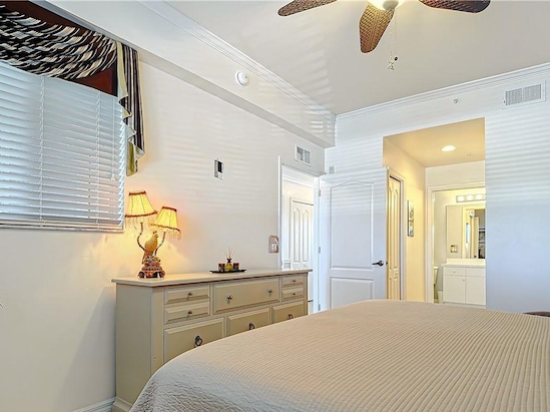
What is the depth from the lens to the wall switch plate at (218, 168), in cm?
333.2
